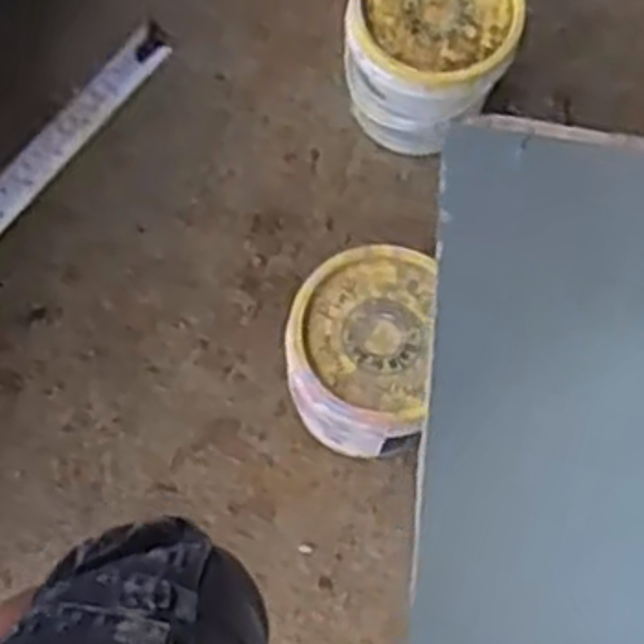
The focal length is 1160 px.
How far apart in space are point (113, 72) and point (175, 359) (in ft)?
2.54

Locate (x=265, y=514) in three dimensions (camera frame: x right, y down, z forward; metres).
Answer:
(-0.068, 0.234, 1.389)

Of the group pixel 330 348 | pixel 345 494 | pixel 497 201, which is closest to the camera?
pixel 497 201

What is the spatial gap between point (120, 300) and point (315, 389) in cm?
34.6

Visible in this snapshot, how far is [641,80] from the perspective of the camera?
1.64 metres

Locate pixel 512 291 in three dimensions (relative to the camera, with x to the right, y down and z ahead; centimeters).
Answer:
(15.2, -2.3, 94.2)

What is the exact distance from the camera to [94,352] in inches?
56.67

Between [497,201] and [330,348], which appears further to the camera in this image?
[330,348]

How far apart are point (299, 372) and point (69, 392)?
0.33 m

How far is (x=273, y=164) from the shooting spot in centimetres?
152.3

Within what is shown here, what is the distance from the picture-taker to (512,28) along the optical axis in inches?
54.94

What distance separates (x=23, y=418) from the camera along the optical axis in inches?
54.95

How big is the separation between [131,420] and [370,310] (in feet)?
1.14

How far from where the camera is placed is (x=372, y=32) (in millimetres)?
1385

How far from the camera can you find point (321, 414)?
1263 millimetres

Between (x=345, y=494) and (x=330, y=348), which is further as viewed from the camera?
(x=345, y=494)

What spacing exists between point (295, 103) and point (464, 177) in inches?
27.50

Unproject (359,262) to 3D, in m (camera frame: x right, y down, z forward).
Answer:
(0.040, -0.063, 1.280)

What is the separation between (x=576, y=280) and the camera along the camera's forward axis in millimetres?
981

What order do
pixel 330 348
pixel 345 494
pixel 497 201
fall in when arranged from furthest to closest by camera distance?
pixel 345 494, pixel 330 348, pixel 497 201

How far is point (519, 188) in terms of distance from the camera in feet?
3.01

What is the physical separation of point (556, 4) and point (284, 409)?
67.1 cm
